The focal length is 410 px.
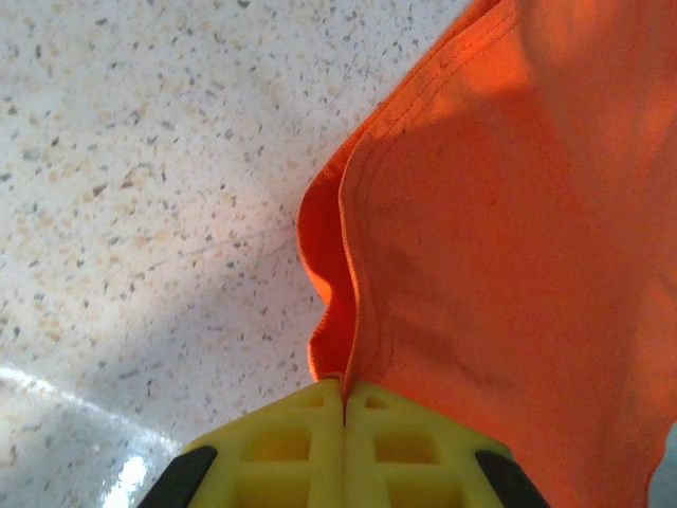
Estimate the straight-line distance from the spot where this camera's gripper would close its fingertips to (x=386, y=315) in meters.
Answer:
0.104

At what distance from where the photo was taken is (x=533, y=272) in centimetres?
25.3

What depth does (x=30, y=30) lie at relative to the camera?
0.385 feet

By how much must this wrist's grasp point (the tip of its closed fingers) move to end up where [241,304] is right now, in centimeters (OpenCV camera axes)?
(-4.1, -1.3, 7.6)

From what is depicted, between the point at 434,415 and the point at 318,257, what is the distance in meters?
0.102

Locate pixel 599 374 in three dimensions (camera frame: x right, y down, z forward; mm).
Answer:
(199, 92, 311)

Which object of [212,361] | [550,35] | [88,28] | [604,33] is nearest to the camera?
[88,28]

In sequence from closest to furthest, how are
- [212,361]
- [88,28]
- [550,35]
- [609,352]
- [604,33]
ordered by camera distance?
1. [88,28]
2. [212,361]
3. [550,35]
4. [604,33]
5. [609,352]

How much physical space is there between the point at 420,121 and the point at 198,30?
0.103 metres

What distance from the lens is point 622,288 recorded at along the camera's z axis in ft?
1.000

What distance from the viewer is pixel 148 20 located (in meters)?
0.132

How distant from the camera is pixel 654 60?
268 millimetres

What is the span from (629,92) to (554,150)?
0.079m

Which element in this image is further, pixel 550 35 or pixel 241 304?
pixel 550 35

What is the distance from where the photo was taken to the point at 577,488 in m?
0.323

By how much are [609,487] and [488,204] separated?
0.979ft

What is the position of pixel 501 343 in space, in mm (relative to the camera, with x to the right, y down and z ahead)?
(100, 55, 250)

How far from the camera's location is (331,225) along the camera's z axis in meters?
0.173

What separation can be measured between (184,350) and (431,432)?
120 mm

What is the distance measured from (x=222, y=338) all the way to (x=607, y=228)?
26.4 centimetres

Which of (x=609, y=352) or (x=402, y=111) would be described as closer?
(x=402, y=111)

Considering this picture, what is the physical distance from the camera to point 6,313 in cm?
12.9

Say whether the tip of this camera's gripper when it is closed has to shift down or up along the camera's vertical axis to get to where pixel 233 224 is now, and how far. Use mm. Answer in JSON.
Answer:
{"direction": "up", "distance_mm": 45}

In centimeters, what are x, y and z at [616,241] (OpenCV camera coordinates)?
(19.7, -0.8, 28.9)

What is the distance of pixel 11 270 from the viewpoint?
127 millimetres

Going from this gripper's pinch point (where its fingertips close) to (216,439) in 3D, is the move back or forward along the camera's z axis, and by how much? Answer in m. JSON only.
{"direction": "back", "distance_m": 0.027}

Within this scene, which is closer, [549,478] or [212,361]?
[212,361]
